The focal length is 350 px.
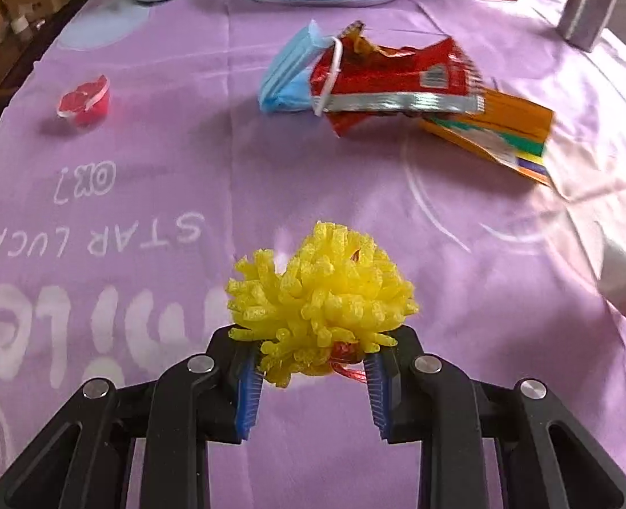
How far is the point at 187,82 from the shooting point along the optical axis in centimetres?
27.3

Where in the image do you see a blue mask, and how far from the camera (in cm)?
(292, 69), 21.1 cm

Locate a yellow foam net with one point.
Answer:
(321, 298)

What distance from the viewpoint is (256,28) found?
12.40 inches

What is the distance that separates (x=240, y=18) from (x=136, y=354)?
1.181 feet

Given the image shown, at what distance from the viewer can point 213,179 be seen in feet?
0.733

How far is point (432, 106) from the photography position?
0.177m

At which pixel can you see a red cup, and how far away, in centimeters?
[85, 104], 22.8 centimeters

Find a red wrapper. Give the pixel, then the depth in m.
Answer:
(389, 84), 0.182 m

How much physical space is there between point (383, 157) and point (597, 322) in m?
0.190

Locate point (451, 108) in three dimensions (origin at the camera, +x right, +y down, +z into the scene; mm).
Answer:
(78, -80, 173)

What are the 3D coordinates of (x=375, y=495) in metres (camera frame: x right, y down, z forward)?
(0.030, 0.119, 0.141)

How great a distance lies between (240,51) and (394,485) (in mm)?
363

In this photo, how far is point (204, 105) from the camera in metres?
0.258

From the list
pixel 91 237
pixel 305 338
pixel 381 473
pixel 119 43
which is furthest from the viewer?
pixel 119 43

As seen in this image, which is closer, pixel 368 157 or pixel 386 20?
pixel 368 157

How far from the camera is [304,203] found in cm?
21.5

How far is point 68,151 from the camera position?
0.779 feet

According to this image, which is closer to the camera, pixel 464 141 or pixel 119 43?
pixel 464 141

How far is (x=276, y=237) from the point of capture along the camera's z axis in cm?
20.5

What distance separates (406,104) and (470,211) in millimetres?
82
